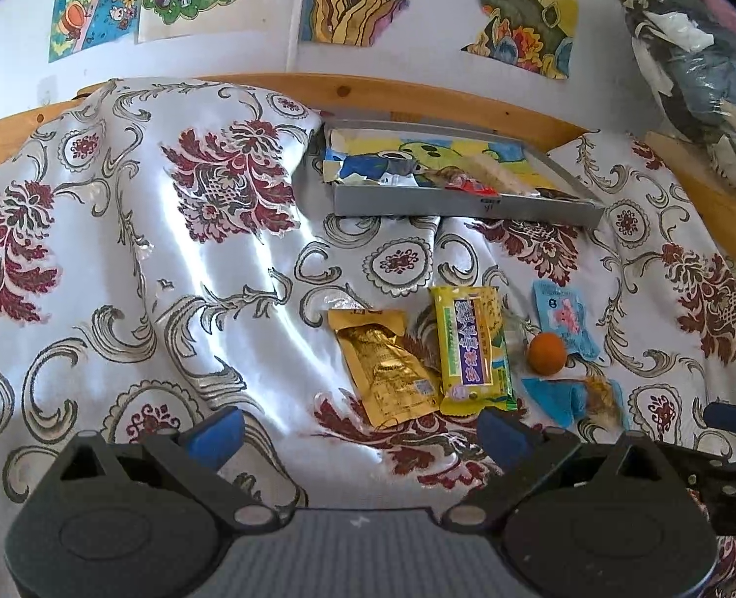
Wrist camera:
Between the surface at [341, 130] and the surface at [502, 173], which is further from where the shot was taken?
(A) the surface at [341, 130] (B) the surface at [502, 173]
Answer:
(A) the surface at [341, 130]
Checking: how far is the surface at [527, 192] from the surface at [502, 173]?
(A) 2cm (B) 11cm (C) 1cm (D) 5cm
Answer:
(D) 5cm
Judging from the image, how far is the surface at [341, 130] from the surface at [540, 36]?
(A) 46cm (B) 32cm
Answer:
(A) 46cm
